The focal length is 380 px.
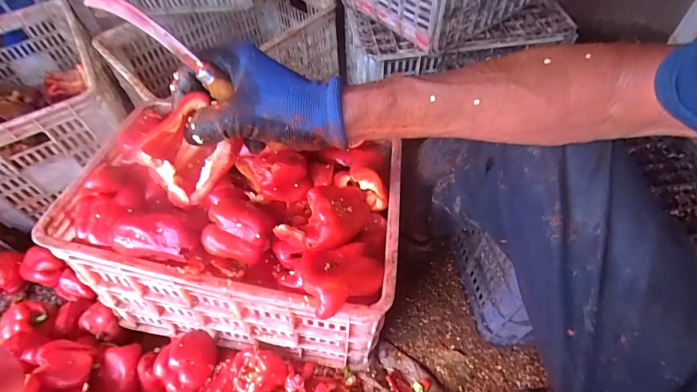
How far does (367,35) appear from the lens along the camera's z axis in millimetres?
879

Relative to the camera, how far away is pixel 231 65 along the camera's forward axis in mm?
304

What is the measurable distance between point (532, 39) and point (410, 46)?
0.267 meters

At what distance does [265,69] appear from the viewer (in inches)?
11.82

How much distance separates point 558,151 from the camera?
1.174ft

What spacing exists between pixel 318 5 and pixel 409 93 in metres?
0.879

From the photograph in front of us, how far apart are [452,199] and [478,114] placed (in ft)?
0.789

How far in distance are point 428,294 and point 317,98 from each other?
612mm

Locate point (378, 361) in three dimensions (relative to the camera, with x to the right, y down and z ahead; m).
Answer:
(0.057, 0.314, 0.711)

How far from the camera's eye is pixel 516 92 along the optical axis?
0.995 feet

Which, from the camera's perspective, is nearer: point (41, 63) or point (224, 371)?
point (224, 371)

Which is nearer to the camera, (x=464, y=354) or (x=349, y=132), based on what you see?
(x=349, y=132)

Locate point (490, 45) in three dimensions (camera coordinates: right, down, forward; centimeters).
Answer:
(31.3, -32.9, 82.5)

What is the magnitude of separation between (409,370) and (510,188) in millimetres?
450

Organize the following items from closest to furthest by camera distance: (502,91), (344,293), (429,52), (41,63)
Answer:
(502,91) < (344,293) < (429,52) < (41,63)

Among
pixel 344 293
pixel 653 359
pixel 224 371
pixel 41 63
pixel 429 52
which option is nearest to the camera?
pixel 653 359

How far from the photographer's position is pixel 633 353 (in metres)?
0.337

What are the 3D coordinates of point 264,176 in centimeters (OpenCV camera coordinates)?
(-12.1, -2.8, 54.3)

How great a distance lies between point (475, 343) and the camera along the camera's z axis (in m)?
0.733

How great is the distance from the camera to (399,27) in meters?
0.808

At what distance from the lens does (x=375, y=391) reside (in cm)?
66.5

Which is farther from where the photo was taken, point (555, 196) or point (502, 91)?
point (555, 196)
